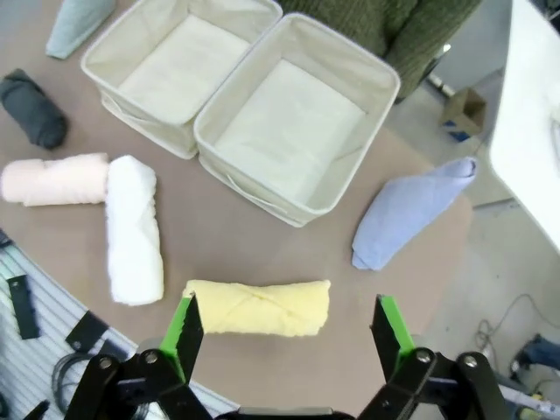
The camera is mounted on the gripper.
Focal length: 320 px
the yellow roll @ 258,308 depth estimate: 443 mm.
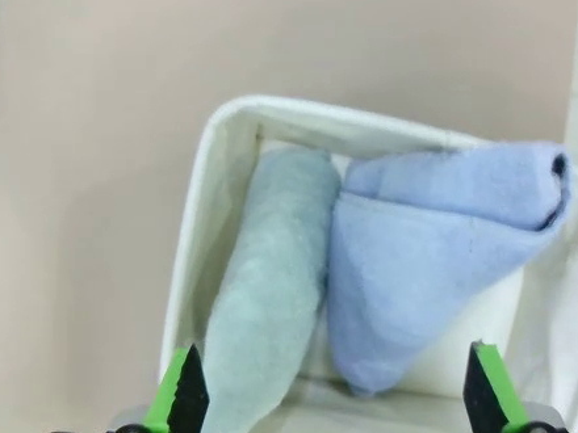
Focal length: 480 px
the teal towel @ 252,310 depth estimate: 276 mm.
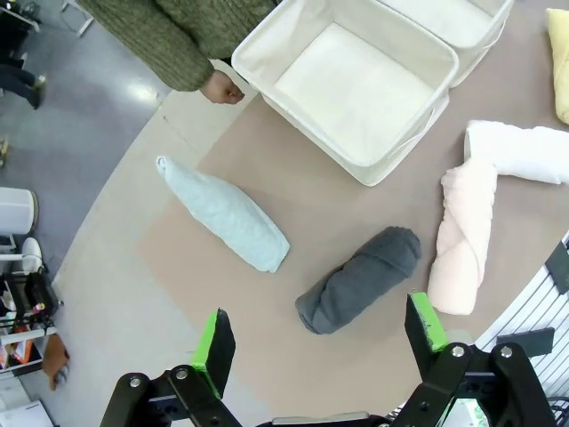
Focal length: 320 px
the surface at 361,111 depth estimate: 520 mm.
